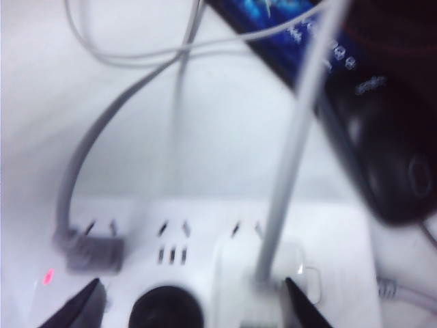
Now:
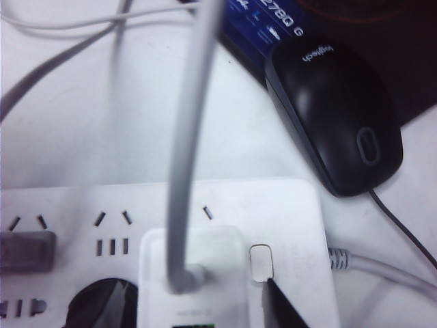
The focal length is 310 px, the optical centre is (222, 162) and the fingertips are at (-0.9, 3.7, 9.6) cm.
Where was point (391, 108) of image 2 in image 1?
out of view
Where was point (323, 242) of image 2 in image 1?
[371, 269]
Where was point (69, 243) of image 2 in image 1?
[134, 249]
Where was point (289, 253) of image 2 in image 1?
[338, 277]
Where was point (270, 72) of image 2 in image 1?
[322, 100]
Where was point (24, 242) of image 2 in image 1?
[101, 243]
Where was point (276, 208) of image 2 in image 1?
[327, 232]
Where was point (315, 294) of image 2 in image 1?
[361, 319]
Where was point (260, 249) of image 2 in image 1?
[310, 272]
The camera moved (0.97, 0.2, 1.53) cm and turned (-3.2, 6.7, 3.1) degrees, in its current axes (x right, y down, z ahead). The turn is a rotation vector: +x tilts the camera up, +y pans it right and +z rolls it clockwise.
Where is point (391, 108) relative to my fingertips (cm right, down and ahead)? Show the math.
In image 1: out of view, so can't triangulate
Estimated depth ~ 18.8 cm
Right of the camera = (x - centre x) * depth / focal length = (391 - 222) * 18.8 / 310 = 10.2 cm
Down from the camera = (y - centre y) * depth / focal length = (108 - 162) * 18.8 / 310 = -3.3 cm
Offset = (right, down, depth) - fingertips = (10.2, -3.3, 18.8) - (-0.9, 3.7, 9.6) = (11.1, -7.0, 9.2) cm
Is that point where the fingertips would close? no
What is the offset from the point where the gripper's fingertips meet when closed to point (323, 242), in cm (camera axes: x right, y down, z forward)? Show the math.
In image 1: (371, 269)
Lens distortion: small
Corrected for the turn = (371, 269) rotated by (3.2, -6.7, -3.1) degrees = (331, 239)
Disparity in x = 331 - 323 = 8 px, too small to triangulate
Estimated depth ~ 16.7 cm
Right of the camera = (x - centre x) * depth / focal length = (323 - 222) * 16.7 / 310 = 5.4 cm
Down from the camera = (y - centre y) * depth / focal length = (242 - 162) * 16.7 / 310 = 4.3 cm
Offset = (right, down, depth) - fingertips = (5.4, 4.3, 16.7) - (-0.9, 3.7, 9.6) = (6.3, 0.6, 7.1) cm
Is that point where the fingertips would close? no
